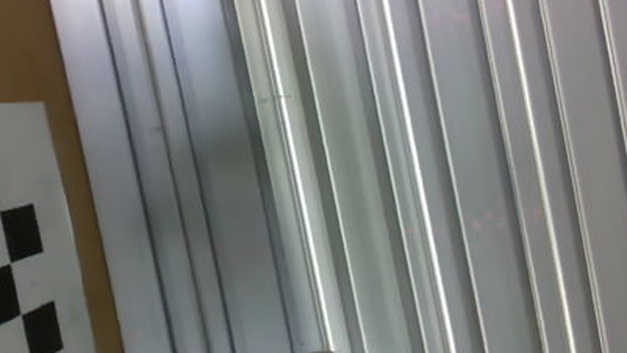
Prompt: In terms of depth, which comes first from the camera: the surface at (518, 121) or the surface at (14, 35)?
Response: the surface at (14, 35)

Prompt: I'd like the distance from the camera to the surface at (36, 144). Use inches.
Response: 16.4 inches

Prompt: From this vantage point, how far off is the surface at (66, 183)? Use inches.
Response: 17.3 inches

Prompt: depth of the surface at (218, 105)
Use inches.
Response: 18.4 inches

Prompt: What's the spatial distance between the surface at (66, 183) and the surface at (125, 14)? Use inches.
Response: 4.7 inches

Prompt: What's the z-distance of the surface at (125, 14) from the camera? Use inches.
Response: 18.0 inches

